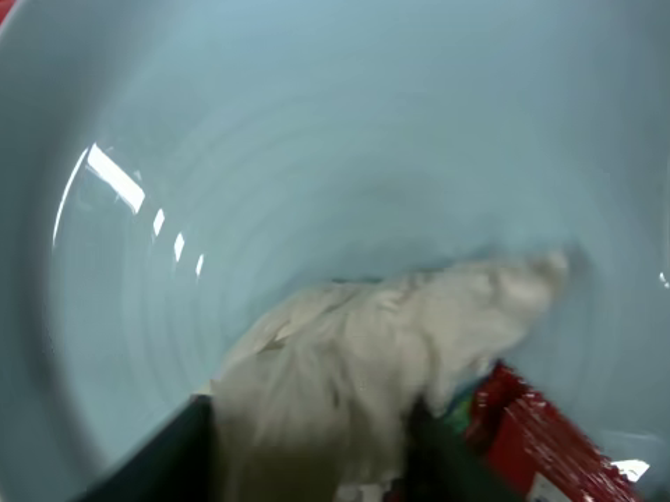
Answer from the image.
What's the image-vertical offset of the round pale plate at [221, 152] from the gripper's line in the wrist camera? In meters, please.
up 0.048 m
What's the sideways correction so the jaws line up with the round pale plate? In meters, please.
left 0.019 m
Tell me the along-axis distance from the gripper's tips to the round pale plate. In meters, please.
roughly 0.032 m
